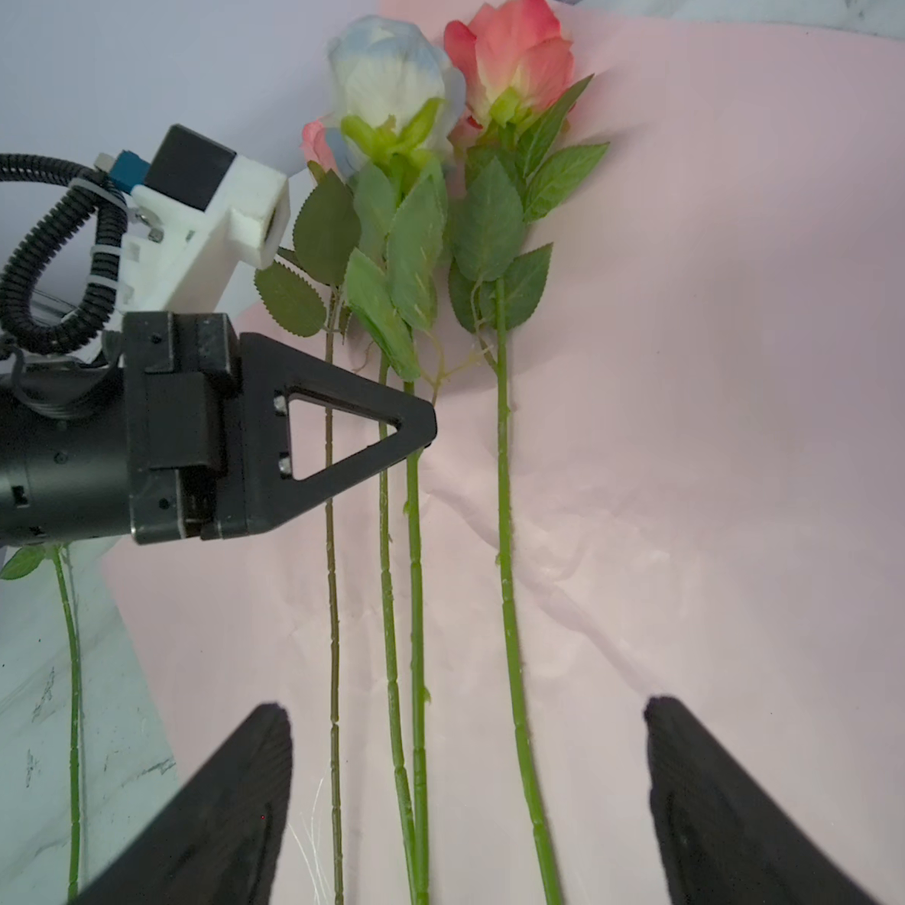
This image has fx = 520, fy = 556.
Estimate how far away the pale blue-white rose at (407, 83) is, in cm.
23.2
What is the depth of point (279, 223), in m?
0.218
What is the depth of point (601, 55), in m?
0.300
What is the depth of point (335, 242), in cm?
33.1
